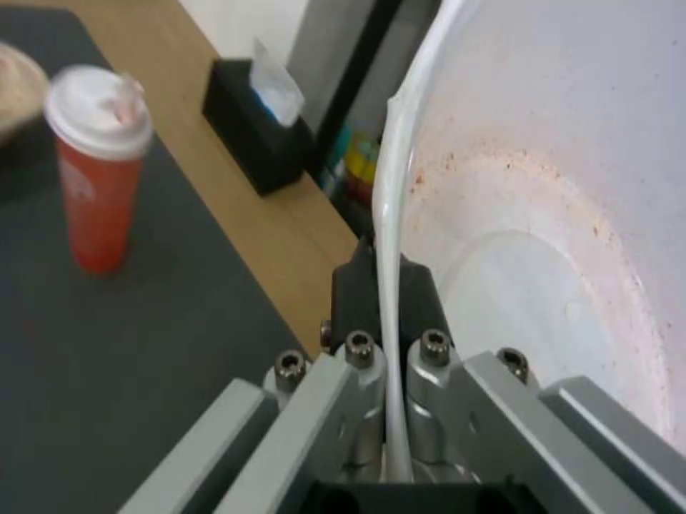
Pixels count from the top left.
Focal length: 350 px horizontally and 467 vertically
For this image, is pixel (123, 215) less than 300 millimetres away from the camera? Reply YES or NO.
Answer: NO
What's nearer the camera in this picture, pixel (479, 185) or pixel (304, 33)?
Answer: pixel (479, 185)
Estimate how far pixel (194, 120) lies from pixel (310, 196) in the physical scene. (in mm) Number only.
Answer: 264
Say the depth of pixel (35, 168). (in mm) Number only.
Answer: 490
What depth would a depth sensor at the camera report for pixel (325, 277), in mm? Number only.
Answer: 689
